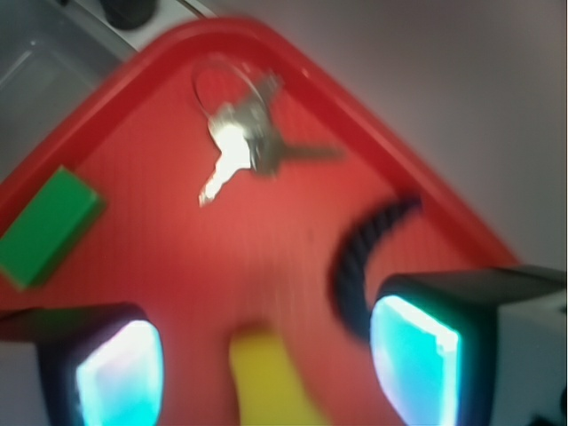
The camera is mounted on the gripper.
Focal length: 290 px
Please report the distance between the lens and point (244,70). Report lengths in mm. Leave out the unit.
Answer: 183
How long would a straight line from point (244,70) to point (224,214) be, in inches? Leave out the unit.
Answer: 3.7
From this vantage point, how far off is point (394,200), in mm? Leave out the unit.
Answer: 177
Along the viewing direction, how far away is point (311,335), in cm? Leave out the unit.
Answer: 16.3
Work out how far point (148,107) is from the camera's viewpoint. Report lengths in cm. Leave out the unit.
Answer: 17.3
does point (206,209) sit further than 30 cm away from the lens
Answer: no
